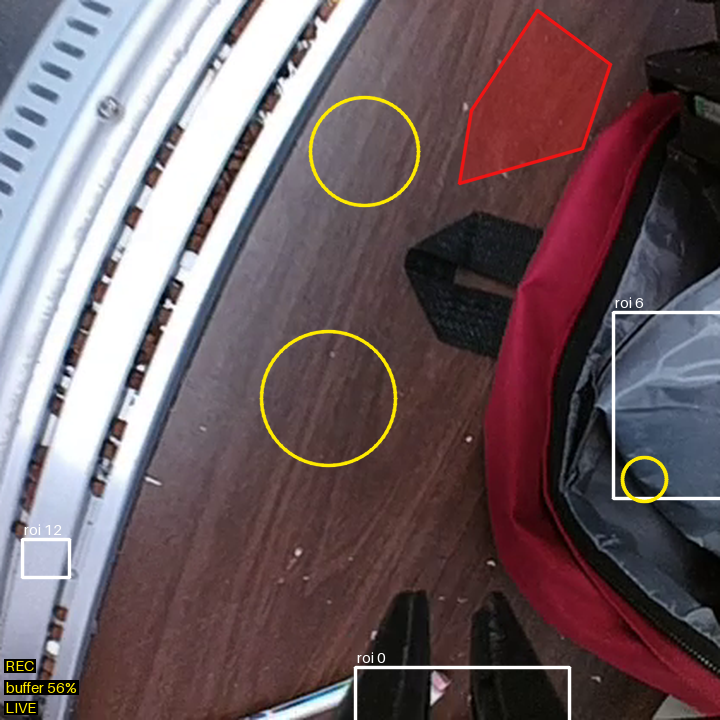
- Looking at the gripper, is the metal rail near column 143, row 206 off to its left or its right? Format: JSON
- {"result": "left"}
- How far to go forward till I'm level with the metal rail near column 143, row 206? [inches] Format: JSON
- {"result_in": 5.9}
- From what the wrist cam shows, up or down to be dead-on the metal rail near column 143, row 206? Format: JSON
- {"result": "up"}
